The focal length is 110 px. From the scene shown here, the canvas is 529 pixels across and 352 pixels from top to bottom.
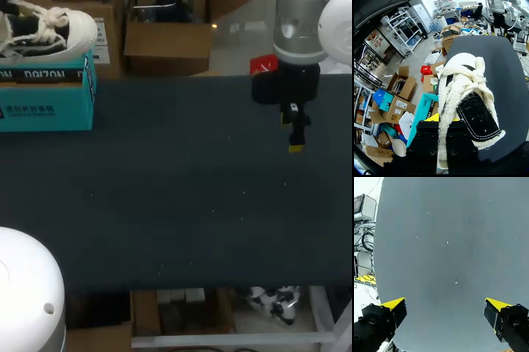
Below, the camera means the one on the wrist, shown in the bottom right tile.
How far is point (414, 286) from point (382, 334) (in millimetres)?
243

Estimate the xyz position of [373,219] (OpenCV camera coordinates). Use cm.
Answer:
(-70.2, -45.0, 92.2)

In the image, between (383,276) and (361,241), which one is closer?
(383,276)

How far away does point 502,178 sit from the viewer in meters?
0.232

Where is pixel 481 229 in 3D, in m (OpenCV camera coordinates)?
(0.104, -0.089, 0.263)

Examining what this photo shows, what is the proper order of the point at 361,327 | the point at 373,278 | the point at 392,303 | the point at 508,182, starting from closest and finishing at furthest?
1. the point at 361,327
2. the point at 392,303
3. the point at 508,182
4. the point at 373,278

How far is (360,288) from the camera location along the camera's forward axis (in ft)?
3.963

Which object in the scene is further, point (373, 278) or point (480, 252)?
point (373, 278)

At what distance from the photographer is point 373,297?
1.174 meters

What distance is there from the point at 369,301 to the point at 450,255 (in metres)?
1.482

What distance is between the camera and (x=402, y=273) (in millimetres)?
297

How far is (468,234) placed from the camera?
0.268 metres

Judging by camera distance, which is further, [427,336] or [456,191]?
[427,336]

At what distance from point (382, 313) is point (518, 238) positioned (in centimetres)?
34.1

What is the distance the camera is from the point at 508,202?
24.4cm

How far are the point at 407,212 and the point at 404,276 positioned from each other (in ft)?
0.590

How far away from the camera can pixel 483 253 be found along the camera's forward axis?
271mm

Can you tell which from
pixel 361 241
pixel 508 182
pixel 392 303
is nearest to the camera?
pixel 392 303

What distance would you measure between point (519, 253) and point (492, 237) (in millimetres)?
100

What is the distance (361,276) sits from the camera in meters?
0.824

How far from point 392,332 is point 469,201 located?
311 mm

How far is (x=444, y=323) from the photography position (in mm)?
309

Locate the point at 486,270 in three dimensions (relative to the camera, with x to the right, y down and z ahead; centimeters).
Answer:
(11.8, 1.6, 27.7)
